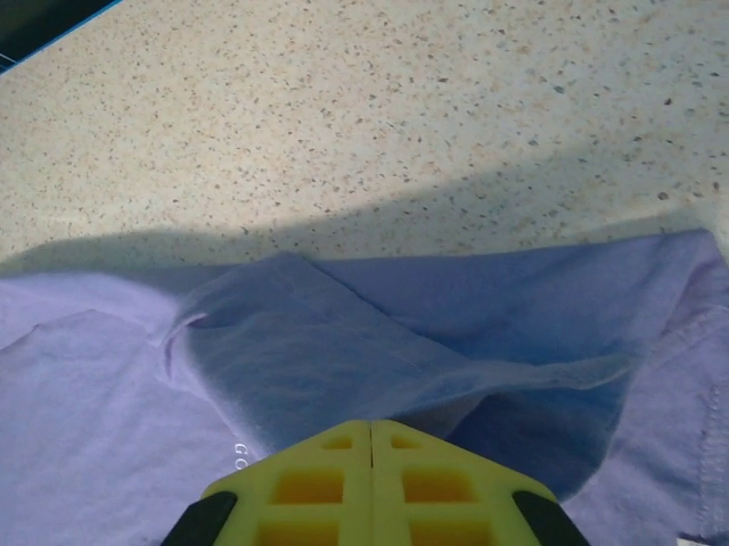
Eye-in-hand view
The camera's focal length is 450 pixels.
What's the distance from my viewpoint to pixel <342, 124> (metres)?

Roughly 0.255 metres.

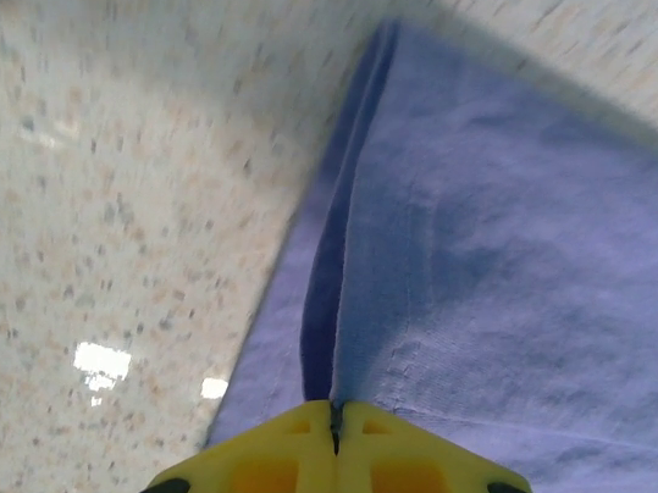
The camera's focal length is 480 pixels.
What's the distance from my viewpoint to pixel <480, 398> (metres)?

Roughly 0.173 metres.

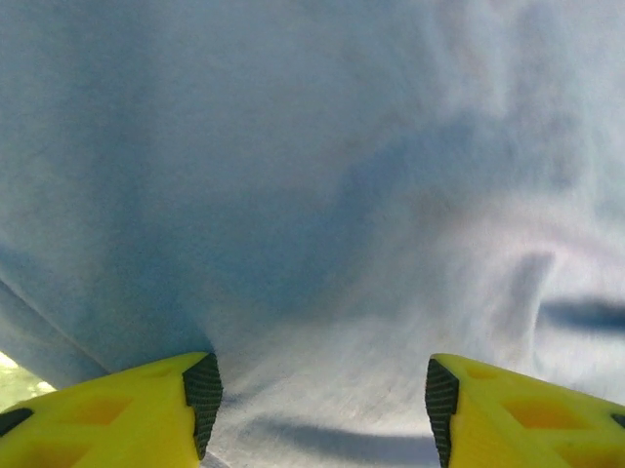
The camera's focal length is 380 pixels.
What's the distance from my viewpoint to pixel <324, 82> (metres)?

Roughly 0.089 metres.

